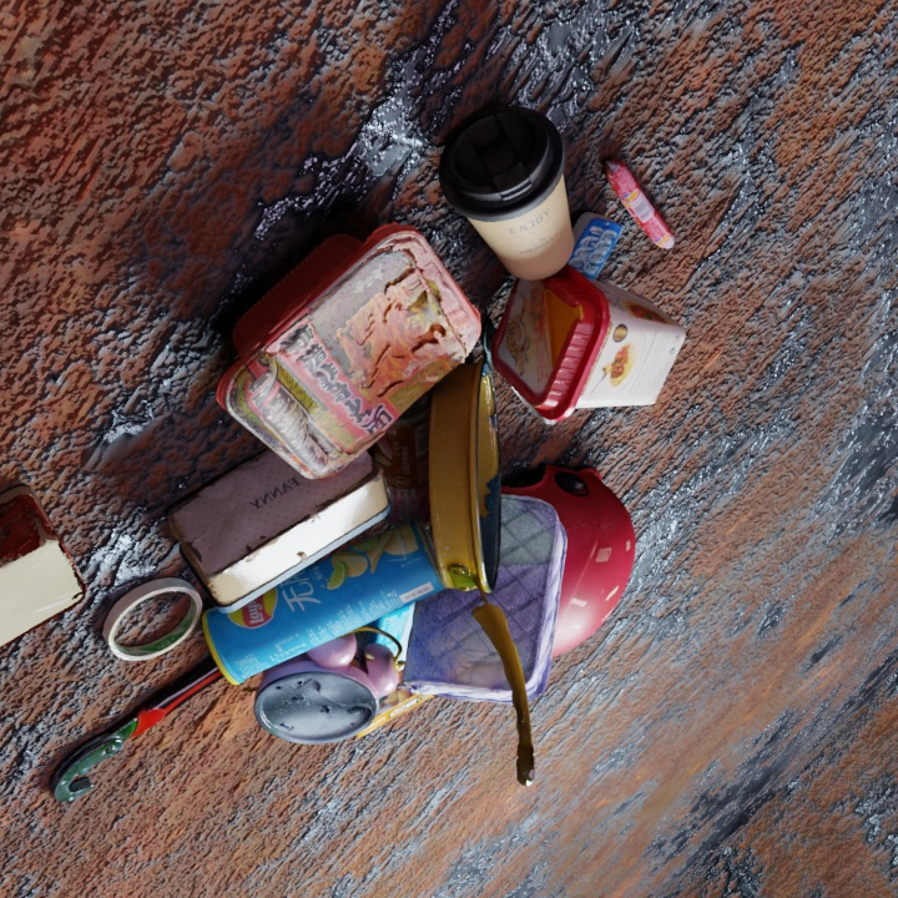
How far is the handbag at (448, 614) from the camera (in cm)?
106.8
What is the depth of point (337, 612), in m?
0.973
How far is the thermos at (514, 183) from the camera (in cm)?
86.0
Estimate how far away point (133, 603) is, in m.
0.973
